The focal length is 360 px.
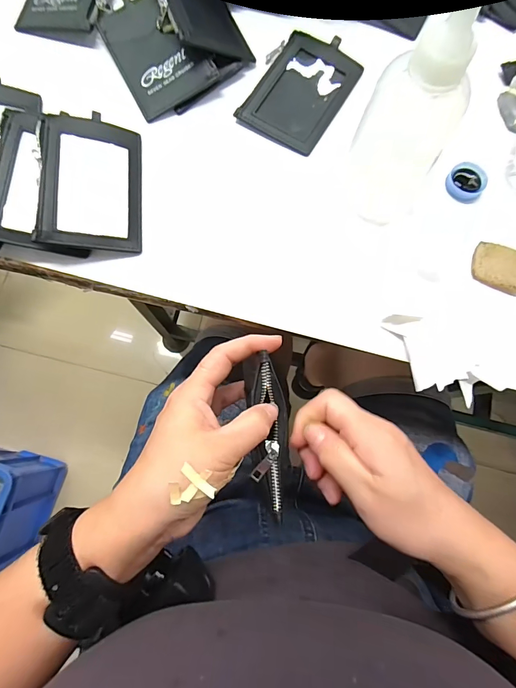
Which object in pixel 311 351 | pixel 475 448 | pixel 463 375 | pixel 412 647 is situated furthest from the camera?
pixel 475 448

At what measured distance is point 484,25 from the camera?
1.137 ft

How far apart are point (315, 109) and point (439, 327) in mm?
215

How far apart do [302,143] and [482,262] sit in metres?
0.17

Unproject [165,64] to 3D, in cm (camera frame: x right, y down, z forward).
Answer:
(-7.9, -24.0, 30.8)

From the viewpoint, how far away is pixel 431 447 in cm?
37.2

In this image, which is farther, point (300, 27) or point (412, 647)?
point (300, 27)

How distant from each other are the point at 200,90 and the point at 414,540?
369mm

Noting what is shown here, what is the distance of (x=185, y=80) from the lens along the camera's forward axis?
0.31m

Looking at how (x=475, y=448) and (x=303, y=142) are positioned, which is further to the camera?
(x=475, y=448)

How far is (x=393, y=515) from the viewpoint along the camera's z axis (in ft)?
0.63

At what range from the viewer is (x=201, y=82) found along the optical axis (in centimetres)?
30.7

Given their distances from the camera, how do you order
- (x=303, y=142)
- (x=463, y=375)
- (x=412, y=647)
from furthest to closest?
(x=303, y=142)
(x=463, y=375)
(x=412, y=647)

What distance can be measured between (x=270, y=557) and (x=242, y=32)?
1.474 feet

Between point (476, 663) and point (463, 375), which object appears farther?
point (463, 375)

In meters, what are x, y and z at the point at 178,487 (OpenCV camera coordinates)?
(-0.041, 0.074, 0.185)

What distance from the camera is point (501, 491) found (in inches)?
41.03

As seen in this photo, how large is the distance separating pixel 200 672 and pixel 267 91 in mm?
393

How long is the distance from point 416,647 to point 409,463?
0.09 metres

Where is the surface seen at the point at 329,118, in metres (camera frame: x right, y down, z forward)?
(0.061, -0.195, 0.309)

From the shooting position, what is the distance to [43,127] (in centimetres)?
27.0

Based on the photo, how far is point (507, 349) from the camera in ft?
0.88

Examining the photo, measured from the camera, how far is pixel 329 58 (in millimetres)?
321
